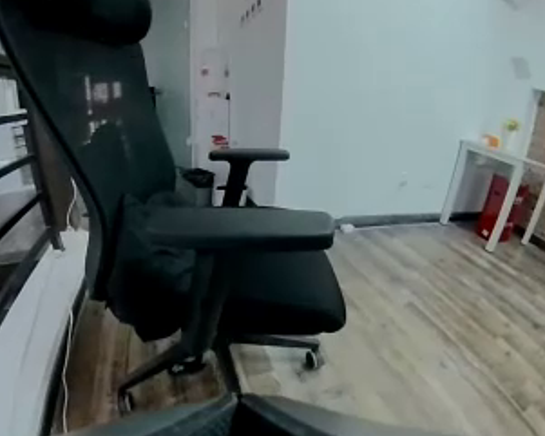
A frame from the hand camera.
Which is the more faraway one, the spot at [268, 178] or the spot at [216, 190]? Answer: The spot at [216, 190]
Which is the more faraway one, the spot at [348, 297] or the spot at [466, 272]? Answer: The spot at [466, 272]
Which is the more faraway one, the spot at [361, 105] or the spot at [189, 67]? Answer: The spot at [189, 67]
From the camera, how far is the spot at [437, 71]? Answer: 5.9 ft
